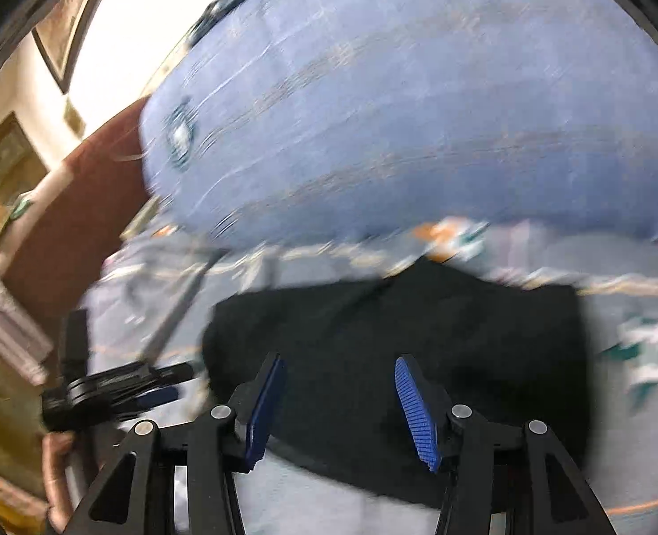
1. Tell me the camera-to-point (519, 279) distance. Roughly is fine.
~0.23 m
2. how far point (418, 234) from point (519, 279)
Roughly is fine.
~0.15 m
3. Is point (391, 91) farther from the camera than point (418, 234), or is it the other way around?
Point (418, 234)
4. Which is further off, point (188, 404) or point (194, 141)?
Point (194, 141)
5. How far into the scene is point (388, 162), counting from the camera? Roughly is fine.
~0.32 m
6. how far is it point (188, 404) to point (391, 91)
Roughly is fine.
~0.48 m
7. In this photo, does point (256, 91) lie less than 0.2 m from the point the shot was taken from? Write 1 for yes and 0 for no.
0
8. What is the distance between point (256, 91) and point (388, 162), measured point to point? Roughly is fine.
~0.23 m
